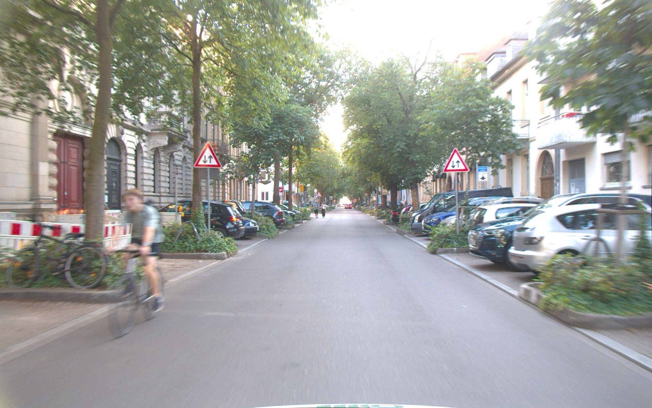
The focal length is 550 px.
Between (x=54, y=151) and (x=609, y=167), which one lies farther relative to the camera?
(x=609, y=167)

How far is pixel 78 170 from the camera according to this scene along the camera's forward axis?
837 inches

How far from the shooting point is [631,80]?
7.20 meters

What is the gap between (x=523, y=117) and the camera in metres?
29.9

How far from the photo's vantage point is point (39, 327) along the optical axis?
703 centimetres

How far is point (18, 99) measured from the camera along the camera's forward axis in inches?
548

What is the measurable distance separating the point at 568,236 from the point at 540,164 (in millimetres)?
18071

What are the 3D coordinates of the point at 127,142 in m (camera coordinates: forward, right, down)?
(25.27, -9.40, -2.57)

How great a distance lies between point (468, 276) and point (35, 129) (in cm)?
1423

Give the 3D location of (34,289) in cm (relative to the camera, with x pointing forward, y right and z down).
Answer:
(906, -491, 139)

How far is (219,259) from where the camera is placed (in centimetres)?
1603

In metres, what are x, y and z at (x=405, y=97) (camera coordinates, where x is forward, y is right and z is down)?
(28.86, 3.92, -5.19)

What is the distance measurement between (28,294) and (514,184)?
2762 centimetres

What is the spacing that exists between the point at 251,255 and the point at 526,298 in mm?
9969

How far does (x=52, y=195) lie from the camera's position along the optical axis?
729 inches

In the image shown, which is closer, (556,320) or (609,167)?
(556,320)

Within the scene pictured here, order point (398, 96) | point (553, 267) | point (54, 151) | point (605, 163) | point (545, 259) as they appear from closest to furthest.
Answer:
point (553, 267), point (545, 259), point (54, 151), point (605, 163), point (398, 96)

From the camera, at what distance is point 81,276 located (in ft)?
30.4

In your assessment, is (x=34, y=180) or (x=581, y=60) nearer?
(x=581, y=60)

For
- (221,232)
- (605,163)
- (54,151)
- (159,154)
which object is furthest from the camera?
(159,154)

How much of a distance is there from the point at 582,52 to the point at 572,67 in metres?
0.53

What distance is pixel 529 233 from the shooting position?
10761mm

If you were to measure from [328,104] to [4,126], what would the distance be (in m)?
22.6
